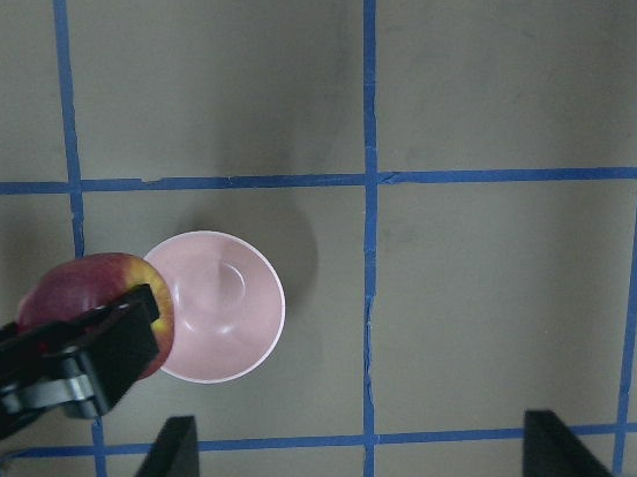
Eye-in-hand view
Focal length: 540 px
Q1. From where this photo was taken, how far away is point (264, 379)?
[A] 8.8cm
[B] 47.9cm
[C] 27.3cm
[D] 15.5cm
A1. [B] 47.9cm

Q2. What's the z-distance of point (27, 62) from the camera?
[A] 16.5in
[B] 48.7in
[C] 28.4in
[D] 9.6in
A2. [A] 16.5in

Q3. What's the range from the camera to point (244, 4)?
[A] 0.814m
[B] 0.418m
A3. [B] 0.418m

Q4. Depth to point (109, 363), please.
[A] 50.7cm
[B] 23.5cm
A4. [B] 23.5cm

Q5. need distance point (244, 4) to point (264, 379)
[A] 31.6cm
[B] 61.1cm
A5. [A] 31.6cm

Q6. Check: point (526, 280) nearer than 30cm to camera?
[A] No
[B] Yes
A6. [A] No

